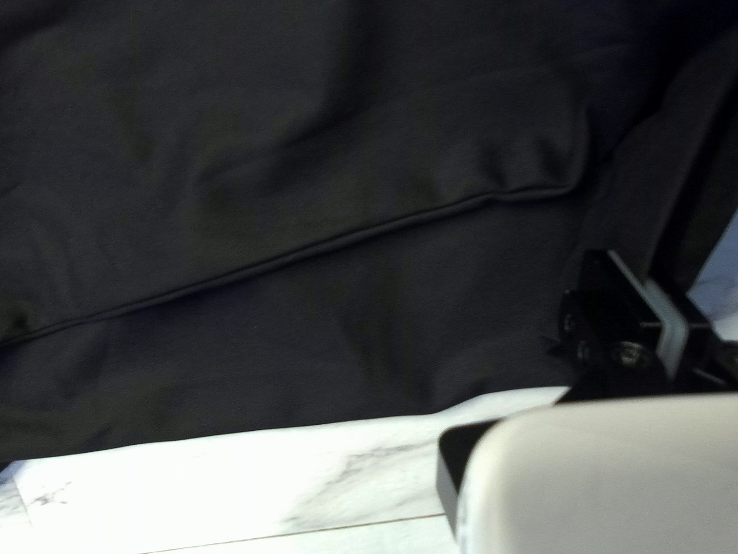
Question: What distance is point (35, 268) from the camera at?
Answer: About 234 mm

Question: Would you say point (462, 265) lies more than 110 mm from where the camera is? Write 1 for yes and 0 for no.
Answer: 1

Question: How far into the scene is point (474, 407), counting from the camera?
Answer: About 259 mm

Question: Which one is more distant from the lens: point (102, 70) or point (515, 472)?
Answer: Point (102, 70)

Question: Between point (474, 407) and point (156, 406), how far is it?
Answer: About 149 mm

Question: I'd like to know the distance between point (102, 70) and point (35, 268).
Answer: About 86 mm

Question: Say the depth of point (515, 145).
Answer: About 215 mm

